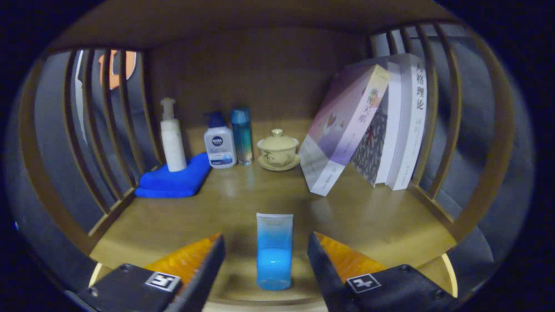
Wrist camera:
(1) Which of these two is further from the camera: the blue cap located at column 216, row 120, the folded blue cloth located at column 175, row 181?
Solution: My answer is the blue cap.
(2) Judge whether the slim teal bottle located at column 242, row 135 lies more than 18cm away from the camera. Yes or no?
Solution: Yes.
(3) Is it the case that the saucer located at column 285, row 167 is closer to the camera than the wooden countertop located at column 383, row 224? Yes or no?
Solution: No.
